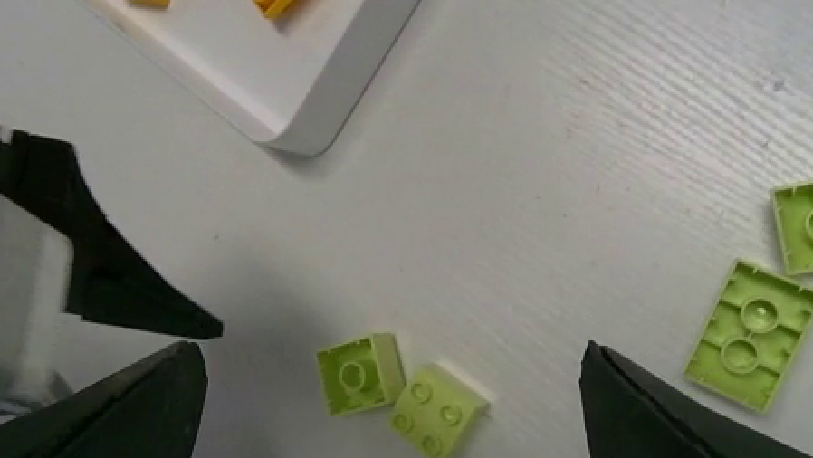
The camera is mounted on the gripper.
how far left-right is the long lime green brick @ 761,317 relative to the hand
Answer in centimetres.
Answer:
12.8 centimetres right
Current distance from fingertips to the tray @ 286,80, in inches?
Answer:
9.8 inches
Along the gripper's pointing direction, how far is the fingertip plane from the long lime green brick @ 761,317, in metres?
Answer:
0.070 metres
